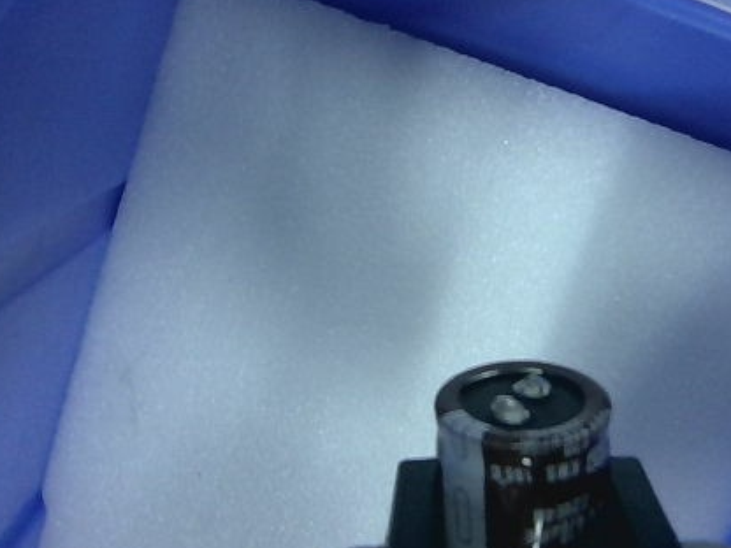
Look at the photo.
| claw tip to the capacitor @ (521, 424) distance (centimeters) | 4 |
